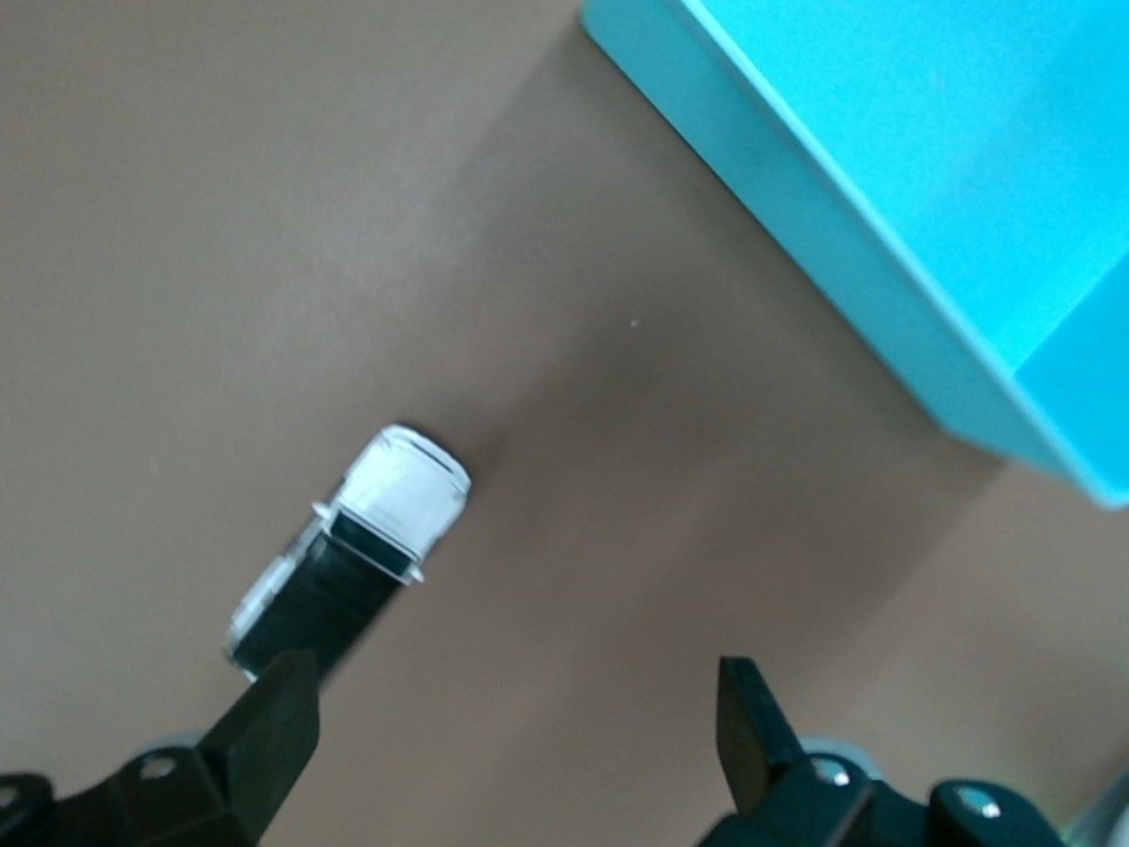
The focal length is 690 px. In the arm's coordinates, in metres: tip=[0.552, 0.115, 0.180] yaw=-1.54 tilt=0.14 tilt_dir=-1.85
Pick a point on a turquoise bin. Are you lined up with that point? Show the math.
Turquoise bin: at (927, 149)
Where the gripper would land: (492, 486)
Error right in the image: about 0.227 m
Error up in the image: about 0.168 m
Image right, in the arm's axes = (cos(yaw), sin(yaw)) = (cos(-1.54), sin(-1.54)) = (0.031, -1.000)
Image up, in the arm's axes = (-sin(yaw), cos(yaw)) = (1.000, 0.031)
Move = error right * image right + error up * image up = 0.227 * (0.031, -1.000) + 0.168 * (1.000, 0.031) = (0.175, -0.222) m
New position = tip + move = (0.552, 0.115) + (0.175, -0.222) = (0.727, -0.107) m
Length of the move = sqrt(0.175^2 + (-0.222)^2) = 0.283 m
Lined up (within 0.02 m)? 0.283 >= 0.02, so no
